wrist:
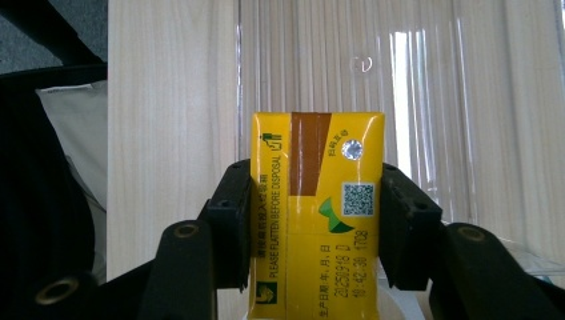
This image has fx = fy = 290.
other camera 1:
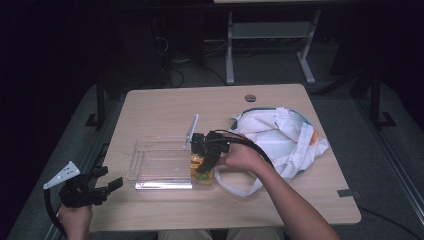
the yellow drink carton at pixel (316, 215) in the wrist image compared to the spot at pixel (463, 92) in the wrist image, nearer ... The yellow drink carton at pixel (316, 215) in the wrist image.
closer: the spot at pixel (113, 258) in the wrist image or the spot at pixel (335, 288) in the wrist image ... The spot at pixel (335, 288) in the wrist image.
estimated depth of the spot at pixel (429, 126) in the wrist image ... 20.8cm.
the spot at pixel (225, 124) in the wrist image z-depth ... 21.3cm.
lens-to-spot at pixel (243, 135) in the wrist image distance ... 21.2cm.
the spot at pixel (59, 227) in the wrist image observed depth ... 27.4cm.
